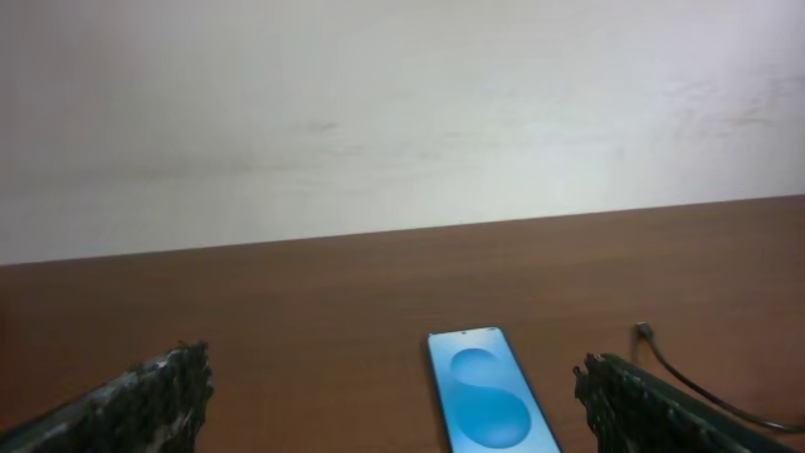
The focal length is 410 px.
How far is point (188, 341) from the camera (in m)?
0.425
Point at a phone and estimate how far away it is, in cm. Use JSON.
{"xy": [496, 422], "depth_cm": 30.6}
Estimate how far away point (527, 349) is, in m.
0.385
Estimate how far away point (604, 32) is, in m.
0.557
